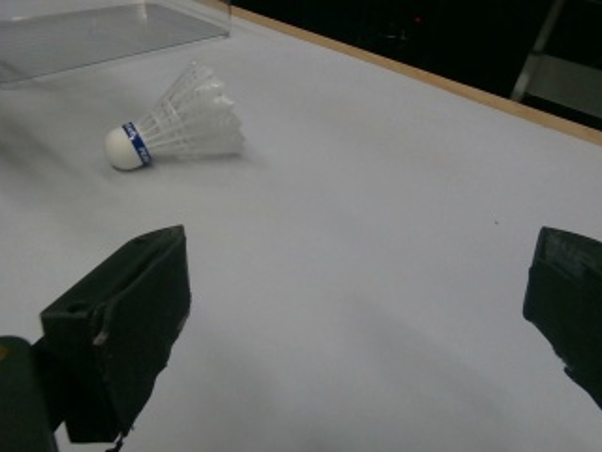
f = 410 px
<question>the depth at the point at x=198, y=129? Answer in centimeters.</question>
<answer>Estimated at 25.9 cm.</answer>
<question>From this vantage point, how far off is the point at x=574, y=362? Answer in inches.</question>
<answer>Roughly 3.0 in from the viewpoint.</answer>
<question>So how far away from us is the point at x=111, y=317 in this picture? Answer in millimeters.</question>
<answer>It's 64 mm away.</answer>
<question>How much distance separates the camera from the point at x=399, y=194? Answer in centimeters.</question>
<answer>It's 26.2 cm away.</answer>
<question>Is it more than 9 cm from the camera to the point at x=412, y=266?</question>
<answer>Yes</answer>
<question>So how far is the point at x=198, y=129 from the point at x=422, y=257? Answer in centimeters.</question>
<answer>Around 15.6 cm, point to point.</answer>
